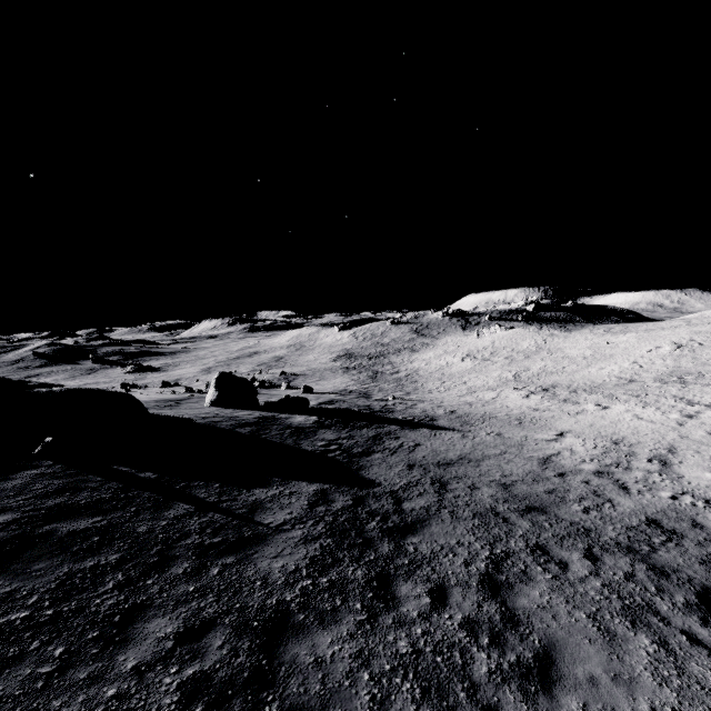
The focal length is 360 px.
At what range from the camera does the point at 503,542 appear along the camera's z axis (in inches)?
338

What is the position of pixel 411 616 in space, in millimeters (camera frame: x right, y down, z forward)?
(949, 4408, 6016)

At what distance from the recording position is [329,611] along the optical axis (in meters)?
5.93

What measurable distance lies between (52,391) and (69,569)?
13014 millimetres

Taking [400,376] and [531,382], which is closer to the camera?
[531,382]

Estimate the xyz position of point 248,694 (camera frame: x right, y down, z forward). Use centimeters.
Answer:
(-132, 419, 439)

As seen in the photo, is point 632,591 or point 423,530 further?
point 423,530

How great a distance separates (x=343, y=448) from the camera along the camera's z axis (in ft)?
51.5

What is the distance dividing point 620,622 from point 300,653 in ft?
18.1

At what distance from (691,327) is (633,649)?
55920mm

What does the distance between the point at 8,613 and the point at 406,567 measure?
256 inches

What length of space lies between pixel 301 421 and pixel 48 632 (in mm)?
15853

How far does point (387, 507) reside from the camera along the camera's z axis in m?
10.2

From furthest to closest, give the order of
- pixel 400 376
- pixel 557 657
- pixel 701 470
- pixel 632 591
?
pixel 400 376 > pixel 701 470 > pixel 632 591 > pixel 557 657

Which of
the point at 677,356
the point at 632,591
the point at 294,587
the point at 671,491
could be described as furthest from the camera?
the point at 677,356

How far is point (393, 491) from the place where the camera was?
37.1ft

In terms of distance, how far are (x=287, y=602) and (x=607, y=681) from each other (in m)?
4.85

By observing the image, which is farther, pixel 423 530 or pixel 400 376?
pixel 400 376

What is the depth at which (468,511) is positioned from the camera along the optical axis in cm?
1018

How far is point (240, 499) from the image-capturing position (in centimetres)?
975

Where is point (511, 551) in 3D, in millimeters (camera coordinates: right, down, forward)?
(3612, 4537, 8227)

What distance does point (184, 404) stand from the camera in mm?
25344

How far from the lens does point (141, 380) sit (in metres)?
79.1
